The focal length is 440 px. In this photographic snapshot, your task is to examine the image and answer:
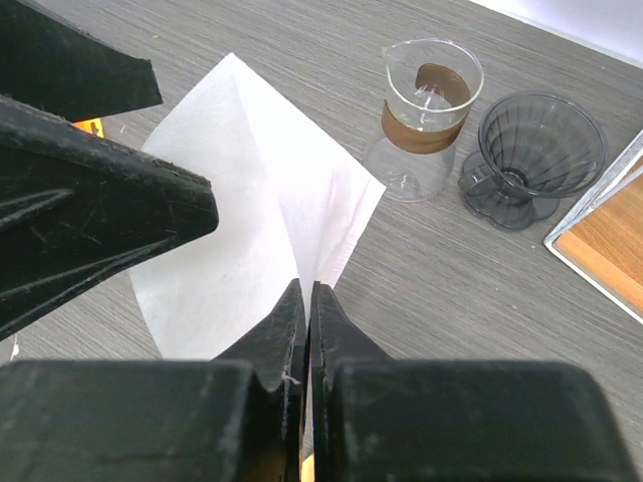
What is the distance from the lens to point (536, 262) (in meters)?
0.409

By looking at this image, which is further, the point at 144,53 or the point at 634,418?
the point at 144,53

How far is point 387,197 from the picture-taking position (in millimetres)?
437

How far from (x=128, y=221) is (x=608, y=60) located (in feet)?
1.898

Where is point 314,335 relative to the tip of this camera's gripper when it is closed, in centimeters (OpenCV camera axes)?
(0.3, 0.3, -5.4)

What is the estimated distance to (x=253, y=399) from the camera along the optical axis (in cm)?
3.8

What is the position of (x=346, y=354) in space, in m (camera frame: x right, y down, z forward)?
(0.005, 0.022, 0.084)

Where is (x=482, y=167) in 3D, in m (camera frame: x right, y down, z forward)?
(0.135, -0.062, 0.366)

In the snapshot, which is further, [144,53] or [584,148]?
[144,53]

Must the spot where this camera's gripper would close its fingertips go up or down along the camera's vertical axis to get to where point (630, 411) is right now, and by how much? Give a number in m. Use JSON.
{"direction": "down", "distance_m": 0.125}

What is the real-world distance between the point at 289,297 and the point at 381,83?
42.2 centimetres

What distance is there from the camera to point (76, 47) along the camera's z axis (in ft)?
0.508

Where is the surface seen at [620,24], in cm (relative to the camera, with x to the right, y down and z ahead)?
(33.0, -23.9, 47.9)

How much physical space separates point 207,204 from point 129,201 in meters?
0.020

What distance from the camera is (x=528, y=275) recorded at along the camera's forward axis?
1.327 feet

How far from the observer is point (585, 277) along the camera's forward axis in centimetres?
40.0

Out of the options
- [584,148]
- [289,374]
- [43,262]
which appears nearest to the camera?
[289,374]

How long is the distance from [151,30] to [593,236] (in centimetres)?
54.1

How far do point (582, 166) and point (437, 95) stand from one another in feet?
0.452

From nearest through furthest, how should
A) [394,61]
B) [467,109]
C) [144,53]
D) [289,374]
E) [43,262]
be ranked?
[289,374], [43,262], [467,109], [394,61], [144,53]

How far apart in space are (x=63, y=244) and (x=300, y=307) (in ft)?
0.192

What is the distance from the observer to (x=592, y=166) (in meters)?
0.360

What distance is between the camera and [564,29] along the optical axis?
1.684 feet

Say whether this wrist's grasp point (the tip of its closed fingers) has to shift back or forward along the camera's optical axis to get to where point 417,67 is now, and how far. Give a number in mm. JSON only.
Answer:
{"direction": "forward", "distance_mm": 215}

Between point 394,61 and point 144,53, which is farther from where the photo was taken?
point 144,53

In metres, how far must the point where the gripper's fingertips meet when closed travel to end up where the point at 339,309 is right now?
0.036

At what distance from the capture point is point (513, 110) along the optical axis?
388 mm
